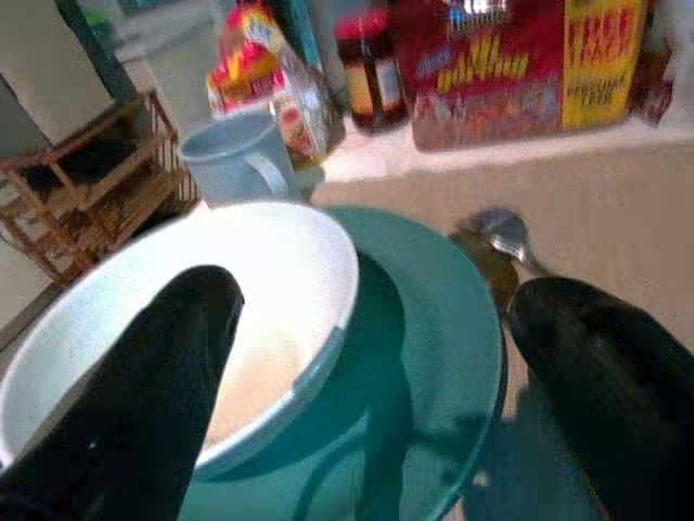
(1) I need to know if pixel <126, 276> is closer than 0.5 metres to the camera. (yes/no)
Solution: Yes.
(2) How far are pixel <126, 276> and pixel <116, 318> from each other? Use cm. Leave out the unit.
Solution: 2.2
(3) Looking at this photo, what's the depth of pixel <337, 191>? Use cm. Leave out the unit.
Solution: 37.1
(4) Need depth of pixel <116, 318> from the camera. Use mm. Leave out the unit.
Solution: 219
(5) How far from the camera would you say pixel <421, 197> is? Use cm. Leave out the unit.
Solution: 32.9
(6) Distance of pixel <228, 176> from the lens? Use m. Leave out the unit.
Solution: 0.300
